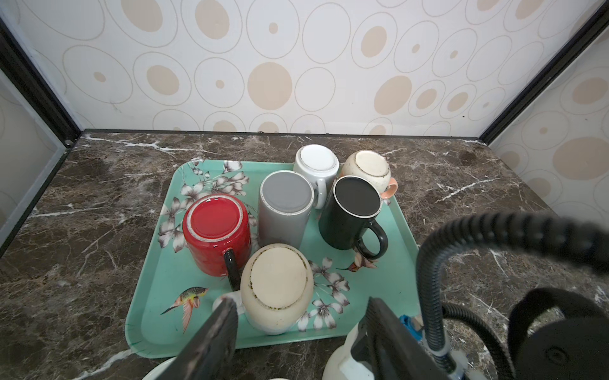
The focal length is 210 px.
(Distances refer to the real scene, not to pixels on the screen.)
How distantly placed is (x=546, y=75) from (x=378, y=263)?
716 millimetres

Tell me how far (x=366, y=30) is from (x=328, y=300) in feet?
1.647

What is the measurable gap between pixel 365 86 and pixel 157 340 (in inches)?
24.20

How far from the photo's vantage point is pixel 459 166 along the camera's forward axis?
0.600 metres

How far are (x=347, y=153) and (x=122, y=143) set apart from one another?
505 mm

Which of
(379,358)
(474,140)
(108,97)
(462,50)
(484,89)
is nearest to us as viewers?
(379,358)

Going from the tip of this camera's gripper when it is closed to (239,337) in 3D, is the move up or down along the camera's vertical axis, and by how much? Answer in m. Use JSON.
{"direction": "down", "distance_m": 0.130}

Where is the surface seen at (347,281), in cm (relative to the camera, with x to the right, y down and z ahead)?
(7.5, 14.0, 35.0)

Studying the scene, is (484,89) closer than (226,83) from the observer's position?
No

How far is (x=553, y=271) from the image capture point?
43.4 centimetres

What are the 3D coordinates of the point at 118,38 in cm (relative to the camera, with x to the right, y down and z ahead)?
(-32.9, -25.5, 38.1)

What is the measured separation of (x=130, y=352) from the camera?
0.841 ft

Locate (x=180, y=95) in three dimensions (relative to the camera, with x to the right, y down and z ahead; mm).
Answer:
(-271, -197, 473)

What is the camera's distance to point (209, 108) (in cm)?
50.6

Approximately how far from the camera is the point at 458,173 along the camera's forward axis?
580 millimetres

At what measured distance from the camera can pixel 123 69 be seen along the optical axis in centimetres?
41.6

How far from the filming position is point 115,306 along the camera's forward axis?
0.280m

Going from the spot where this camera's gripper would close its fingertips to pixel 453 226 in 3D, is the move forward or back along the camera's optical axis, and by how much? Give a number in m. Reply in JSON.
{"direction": "back", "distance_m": 0.025}

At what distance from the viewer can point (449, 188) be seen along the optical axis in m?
0.535

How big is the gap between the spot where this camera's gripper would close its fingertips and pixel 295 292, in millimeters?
151

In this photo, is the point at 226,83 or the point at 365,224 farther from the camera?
the point at 226,83

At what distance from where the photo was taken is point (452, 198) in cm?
51.6

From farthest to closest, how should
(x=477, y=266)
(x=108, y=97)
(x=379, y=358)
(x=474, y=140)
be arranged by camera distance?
(x=474, y=140)
(x=108, y=97)
(x=477, y=266)
(x=379, y=358)

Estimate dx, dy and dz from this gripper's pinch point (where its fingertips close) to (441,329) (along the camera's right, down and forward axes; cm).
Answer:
(6.8, 1.2, 0.8)

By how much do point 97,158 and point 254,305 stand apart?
43.1 cm

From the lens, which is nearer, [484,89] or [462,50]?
[462,50]

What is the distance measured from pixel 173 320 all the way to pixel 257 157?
320 mm
